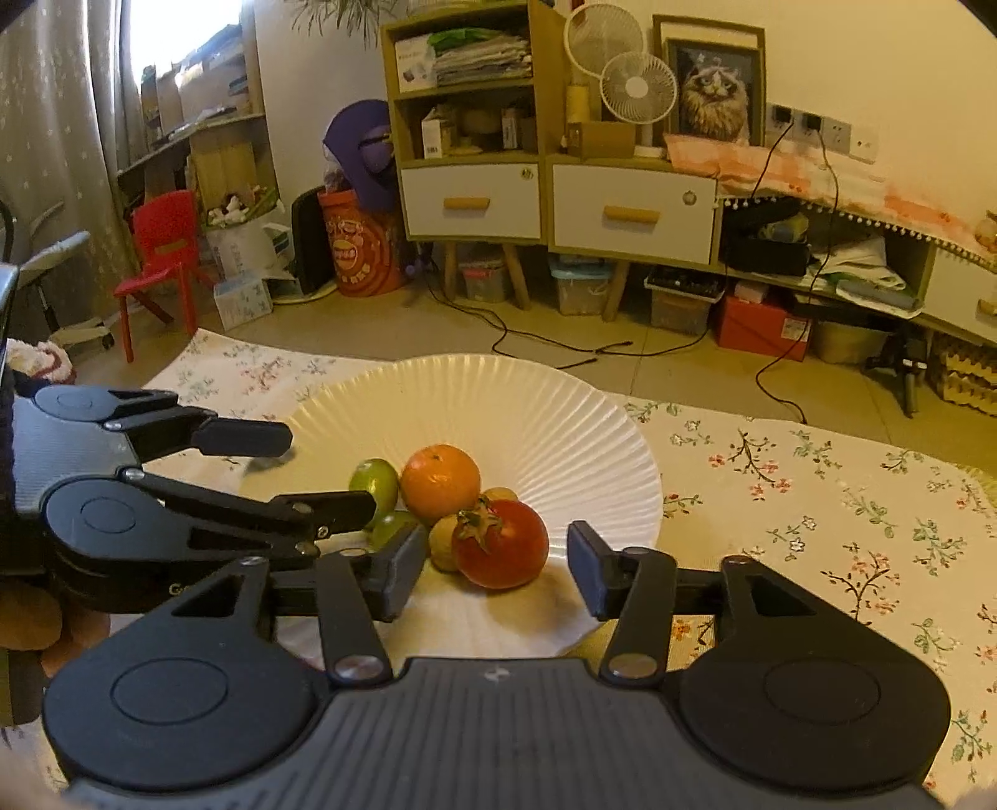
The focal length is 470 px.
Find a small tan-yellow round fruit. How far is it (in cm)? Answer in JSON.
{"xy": [441, 535], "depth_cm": 20.3}
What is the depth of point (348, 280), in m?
1.32
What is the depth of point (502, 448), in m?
0.27
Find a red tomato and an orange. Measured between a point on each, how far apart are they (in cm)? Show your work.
Red tomato: pixel (500, 538), depth ≈ 17.3 cm
Orange: pixel (441, 479), depth ≈ 21.9 cm
Offset in the image plane ≈ 3.2 cm
Depth offset = 21.9 − 17.3 = 4.6 cm
Straight-line distance = √(offset in the image plane² + depth offset²) = √(3.2² + 4.6²) = 5.6 cm
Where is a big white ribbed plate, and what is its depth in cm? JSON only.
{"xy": [541, 434], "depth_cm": 26.0}
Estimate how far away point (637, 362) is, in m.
0.95
